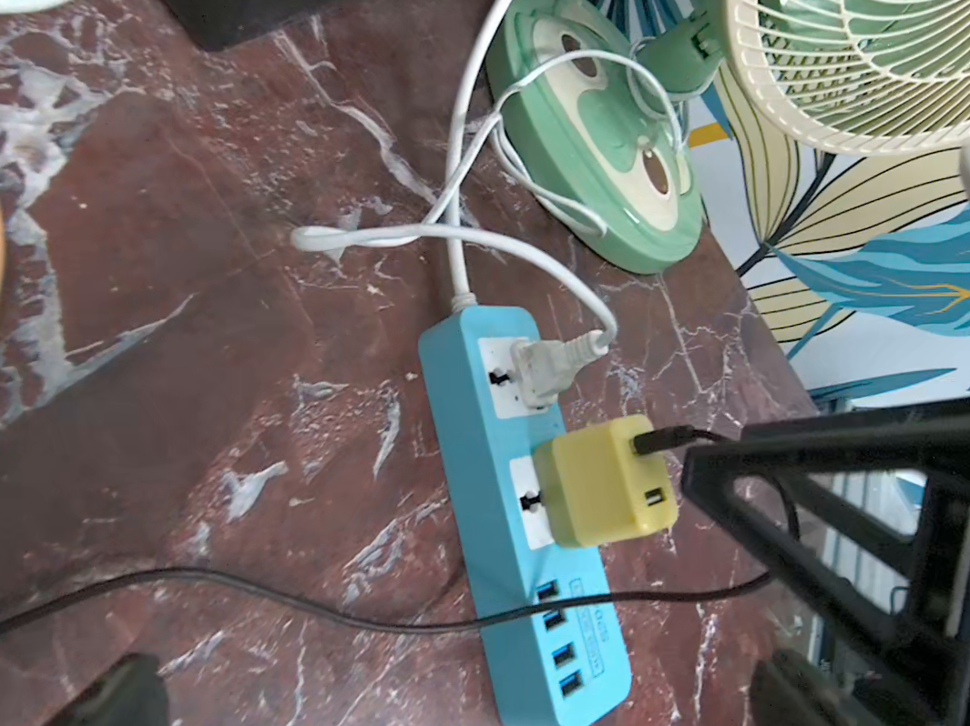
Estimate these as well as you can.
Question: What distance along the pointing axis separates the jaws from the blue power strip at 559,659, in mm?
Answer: approx. 95 mm

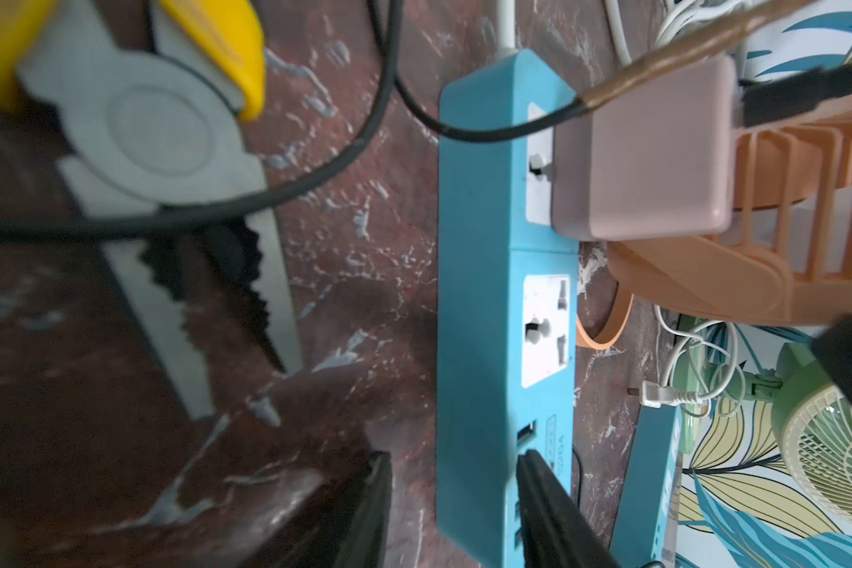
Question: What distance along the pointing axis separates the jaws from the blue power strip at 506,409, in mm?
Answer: approx. 8 mm

